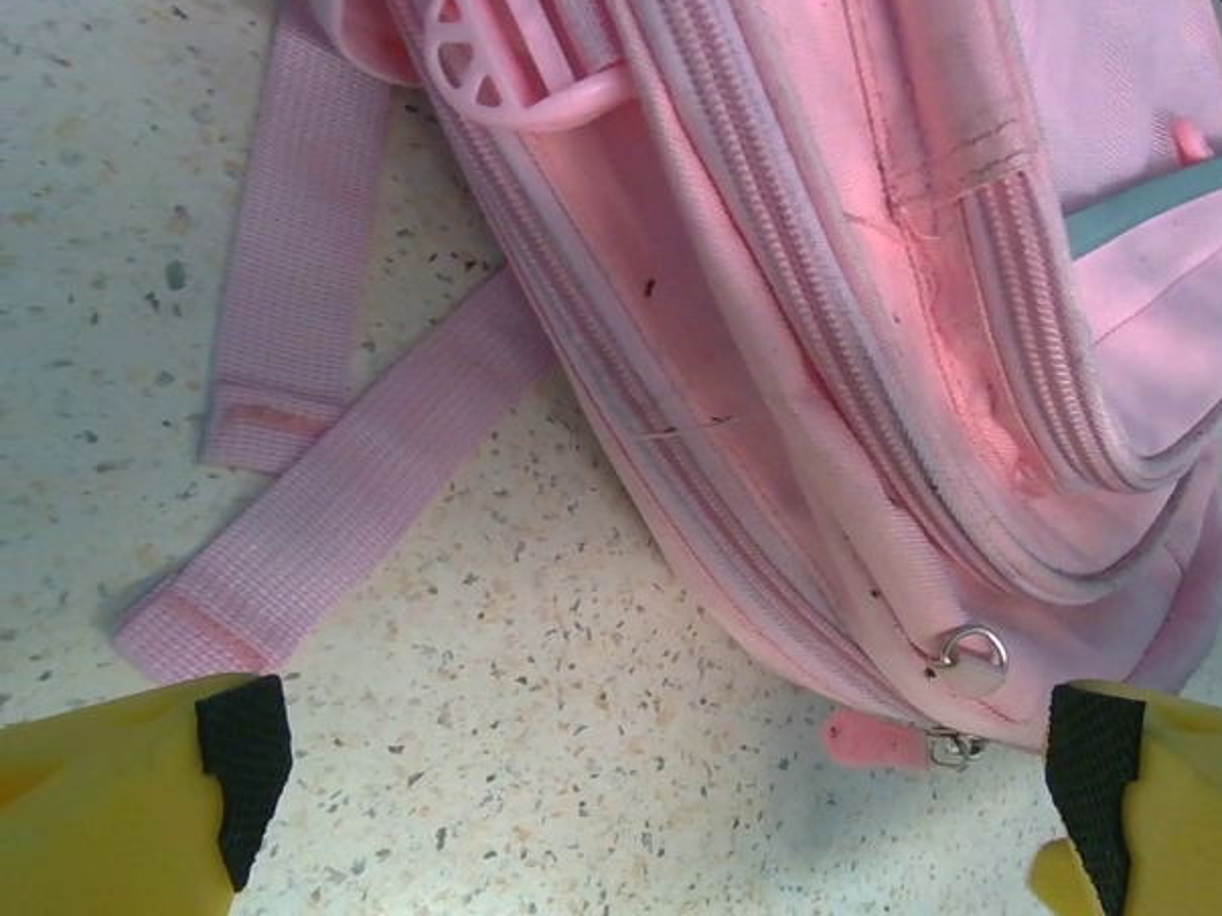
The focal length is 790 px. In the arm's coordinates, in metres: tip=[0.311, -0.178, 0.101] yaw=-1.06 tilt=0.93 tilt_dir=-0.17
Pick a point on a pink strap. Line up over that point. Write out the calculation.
Pink strap: at (321, 529)
Going straight down, the gripper lands at: (381, 662)
Offset right in the image ~ -0.014 m
Offset up in the image ~ 0.026 m
Image right, in the arm's axes = (cos(yaw), sin(yaw)) = (cos(-1.06), sin(-1.06)) = (0.489, -0.872)
Image up, in the arm's axes = (-sin(yaw), cos(yaw)) = (0.872, 0.489)
Move = offset right * image right + offset up * image up = -0.014 * (0.489, -0.872) + 0.026 * (0.872, 0.489) = (0.016, 0.025) m
New position = tip + move = (0.311, -0.178) + (0.016, 0.025) = (0.327, -0.153) m
Distance to move = sqrt(0.016**2 + 0.025**2) = 0.030 m
Lined up already (within 0.02 m)? 0.030 >= 0.02, so no
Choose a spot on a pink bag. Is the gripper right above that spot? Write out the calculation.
Pink bag: at (884, 232)
Going straight down, the gripper lands at: (381, 662)
Offset right in the image ~ 0.052 m
Offset up in the image ~ 0.077 m
Image right, in the arm's axes = (cos(yaw), sin(yaw)) = (cos(-1.06), sin(-1.06)) = (0.489, -0.872)
Image up, in the arm's axes = (-sin(yaw), cos(yaw)) = (0.872, 0.489)
Move = offset right * image right + offset up * image up = 0.052 * (0.489, -0.872) + 0.077 * (0.872, 0.489) = (0.093, -0.008) m
New position = tip + move = (0.311, -0.178) + (0.093, -0.008) = (0.404, -0.186) m
Distance to move = sqrt(0.093**2 + (-0.008)**2) = 0.093 m
Lined up (within 0.02 m)? 0.093 >= 0.02, so no
